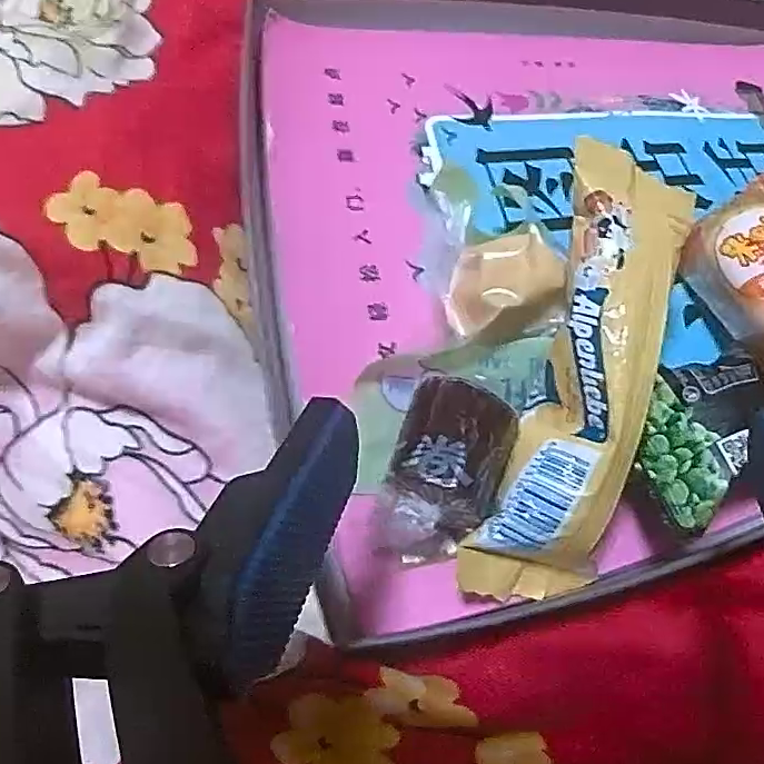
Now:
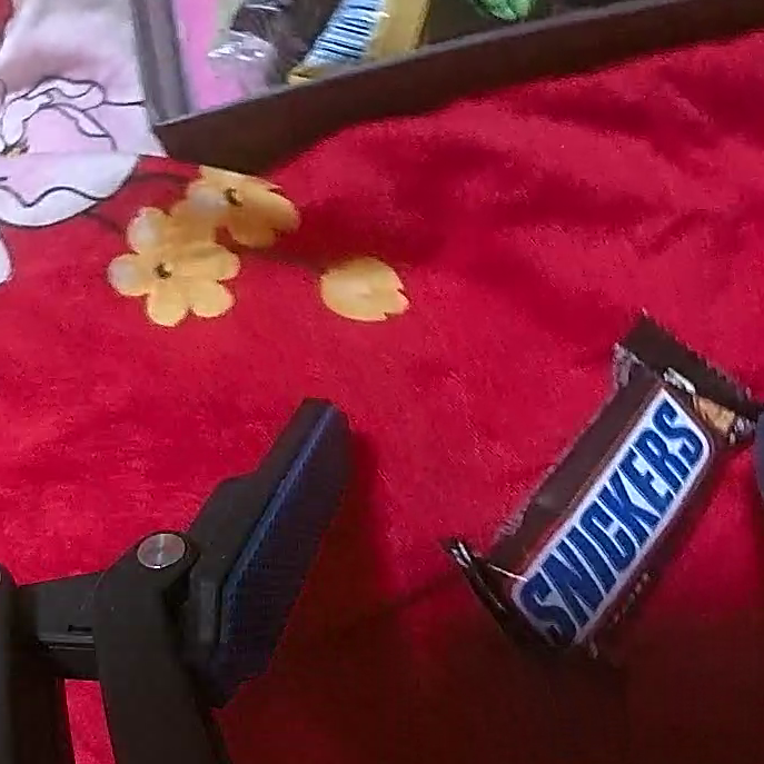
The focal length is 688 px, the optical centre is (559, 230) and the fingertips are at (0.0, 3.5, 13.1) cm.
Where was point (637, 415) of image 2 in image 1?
out of view
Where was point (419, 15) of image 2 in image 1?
[607, 515]
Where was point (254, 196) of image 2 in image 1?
[438, 706]
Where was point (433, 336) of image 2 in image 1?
out of view
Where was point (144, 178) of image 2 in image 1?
[314, 674]
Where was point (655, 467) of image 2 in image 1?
out of view
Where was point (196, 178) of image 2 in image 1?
[376, 685]
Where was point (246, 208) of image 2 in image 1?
[428, 714]
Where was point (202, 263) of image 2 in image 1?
[364, 734]
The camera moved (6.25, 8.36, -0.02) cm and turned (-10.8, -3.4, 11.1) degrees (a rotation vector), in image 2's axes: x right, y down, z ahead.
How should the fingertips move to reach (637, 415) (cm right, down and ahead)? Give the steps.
In image 1: out of view, so can't triangulate
Depth by eye ≈ 13.6 cm
Right of the camera ≈ 1.6 cm
Down from the camera ≈ 3.8 cm
From the fingertips = (right, down, depth) - fingertips = (1.6, 3.8, 13.6) - (0.0, 3.5, 13.1) = (1.6, 0.3, 0.5) cm
Between the fingers? yes
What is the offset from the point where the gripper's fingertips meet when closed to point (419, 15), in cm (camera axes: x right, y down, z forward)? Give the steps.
In image 1: (607, 515)
Lens distortion: too large to triangulate
Depth by eye ≈ 15.4 cm
Right of the camera ≈ -3.3 cm
Down from the camera ≈ -5.1 cm
From the fingertips = (right, down, depth) - fingertips = (-3.3, -5.1, 15.4) - (0.0, 3.5, 13.1) = (-3.3, -8.6, 2.3) cm
Between the fingers? no
